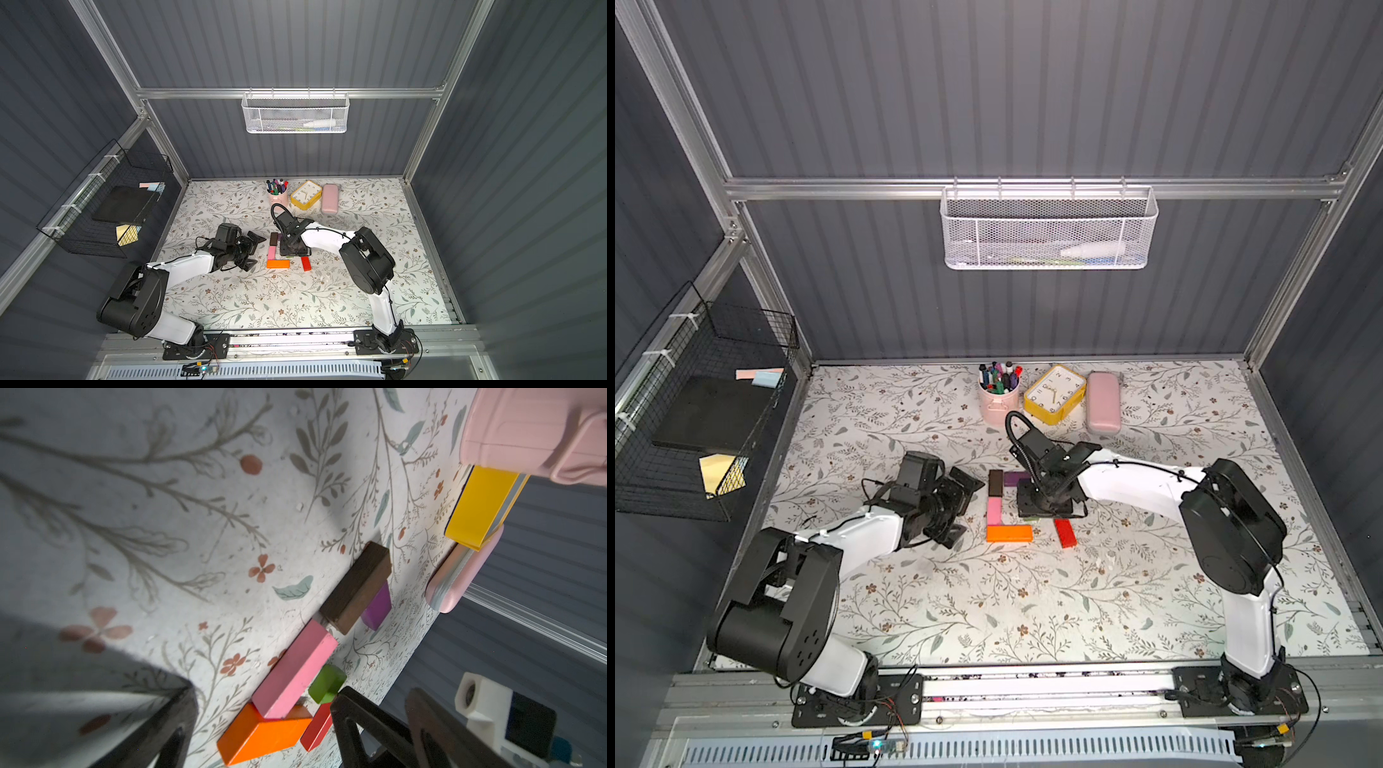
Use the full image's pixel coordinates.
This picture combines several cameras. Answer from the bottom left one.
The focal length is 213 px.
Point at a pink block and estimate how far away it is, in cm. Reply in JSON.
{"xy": [296, 668], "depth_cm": 13.1}
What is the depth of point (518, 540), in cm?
50.2
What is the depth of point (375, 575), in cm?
14.5
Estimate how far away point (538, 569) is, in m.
0.522
